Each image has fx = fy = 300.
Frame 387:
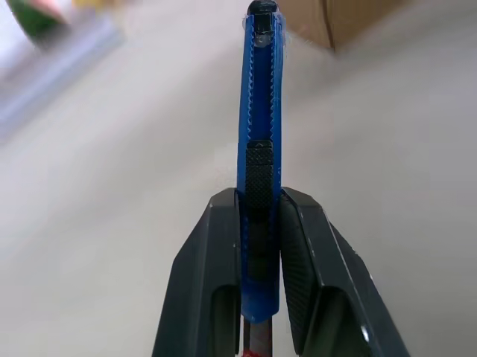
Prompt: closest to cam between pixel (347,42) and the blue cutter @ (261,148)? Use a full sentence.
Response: Comparing how far pixel (347,42) and the blue cutter @ (261,148) are from the camera, the nearer is the blue cutter @ (261,148).

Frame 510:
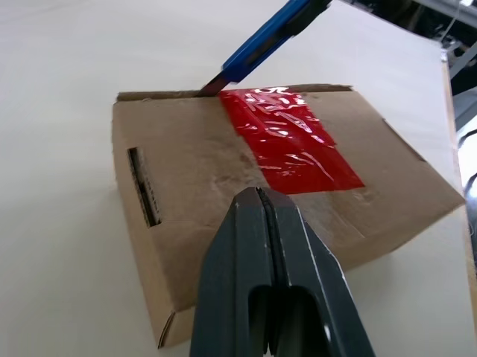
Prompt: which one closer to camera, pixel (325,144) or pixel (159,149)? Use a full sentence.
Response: From the camera's viewpoint, the closer of pixel (325,144) and pixel (159,149) is pixel (159,149).

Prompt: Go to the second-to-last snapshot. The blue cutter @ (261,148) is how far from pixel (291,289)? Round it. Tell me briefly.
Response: Straight-line distance, pixel (291,289) to the blue cutter @ (261,148): 0.04 m.

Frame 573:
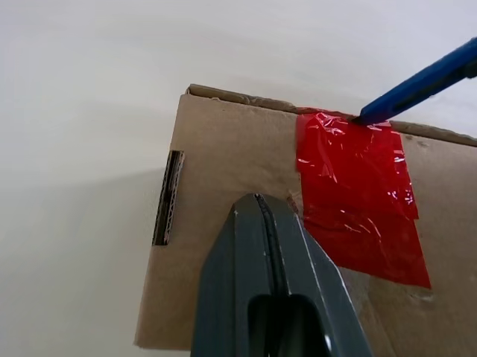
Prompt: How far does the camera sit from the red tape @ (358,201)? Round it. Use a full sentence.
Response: From the look of it, the red tape @ (358,201) is 0.11 m from the camera.

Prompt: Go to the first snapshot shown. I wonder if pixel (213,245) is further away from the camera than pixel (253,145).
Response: nope

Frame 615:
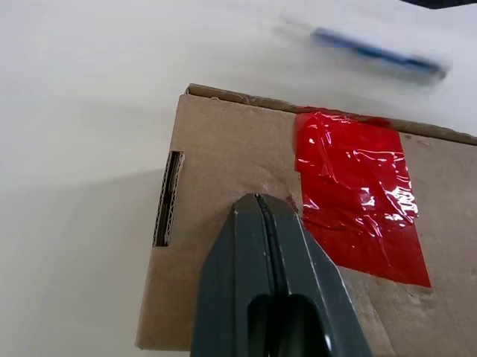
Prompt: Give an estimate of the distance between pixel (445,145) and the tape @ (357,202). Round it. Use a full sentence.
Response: The tape @ (357,202) lies at a distance from pixel (445,145) of about 0.05 m.

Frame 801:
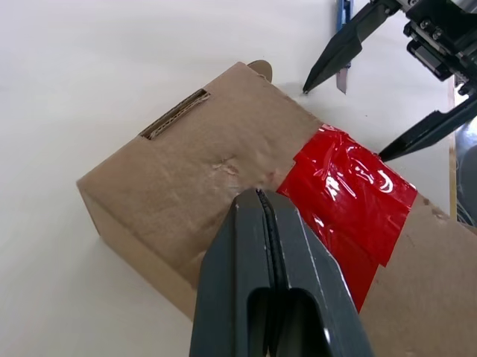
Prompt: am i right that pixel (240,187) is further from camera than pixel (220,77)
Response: nope

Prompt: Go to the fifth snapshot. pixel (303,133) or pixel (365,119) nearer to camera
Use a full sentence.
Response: Comparing pixel (303,133) with pixel (365,119), the nearer to the camera is pixel (303,133).

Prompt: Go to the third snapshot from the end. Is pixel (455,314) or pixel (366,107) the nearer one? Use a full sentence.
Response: Of pixel (455,314) and pixel (366,107), the shallower in depth is pixel (455,314).

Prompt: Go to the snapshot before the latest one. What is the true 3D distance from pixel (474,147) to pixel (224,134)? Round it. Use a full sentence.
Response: The distance from pixel (474,147) to pixel (224,134) is 0.11 m.

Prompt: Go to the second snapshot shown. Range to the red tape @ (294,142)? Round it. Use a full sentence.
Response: The red tape @ (294,142) sits 0.14 m from the camera.

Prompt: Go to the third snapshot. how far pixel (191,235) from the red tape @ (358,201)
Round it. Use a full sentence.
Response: From pixel (191,235) to the red tape @ (358,201) it is 0.06 m.

